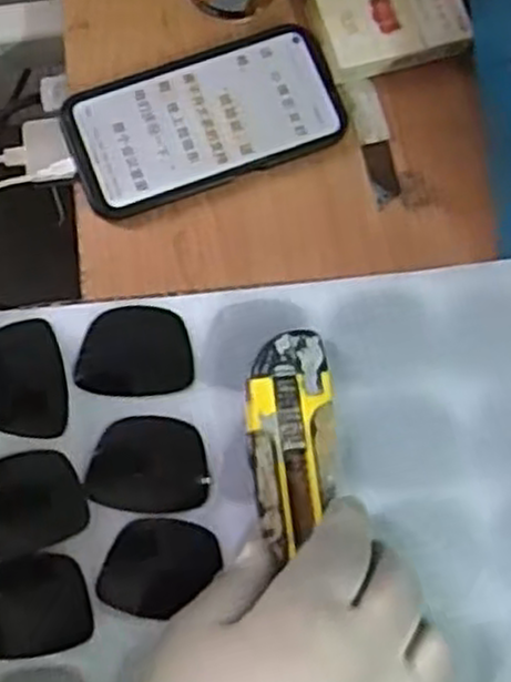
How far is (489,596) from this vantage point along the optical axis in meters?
0.41

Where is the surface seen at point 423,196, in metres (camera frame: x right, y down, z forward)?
(0.101, -0.090, 0.523)

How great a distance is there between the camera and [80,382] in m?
0.39

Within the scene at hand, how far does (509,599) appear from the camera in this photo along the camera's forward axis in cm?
40.9

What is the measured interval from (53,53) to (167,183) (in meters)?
0.18

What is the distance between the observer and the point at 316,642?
30.2 centimetres

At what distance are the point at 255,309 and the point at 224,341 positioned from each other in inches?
0.86

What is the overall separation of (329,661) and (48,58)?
455 mm

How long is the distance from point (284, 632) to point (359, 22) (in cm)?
36.0

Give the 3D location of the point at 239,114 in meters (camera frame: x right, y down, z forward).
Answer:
(-0.010, -0.138, 0.495)

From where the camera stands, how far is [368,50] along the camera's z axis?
50.5cm

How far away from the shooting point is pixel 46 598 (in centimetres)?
42.5

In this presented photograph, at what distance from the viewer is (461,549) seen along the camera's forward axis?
16.24 inches

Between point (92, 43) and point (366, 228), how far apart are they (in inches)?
8.08

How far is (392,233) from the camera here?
20.31 inches

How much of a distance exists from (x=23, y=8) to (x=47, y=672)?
1.378ft

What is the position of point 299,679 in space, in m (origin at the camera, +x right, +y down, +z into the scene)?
(0.012, 0.111, 0.295)

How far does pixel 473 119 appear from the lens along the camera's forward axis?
54.1 centimetres
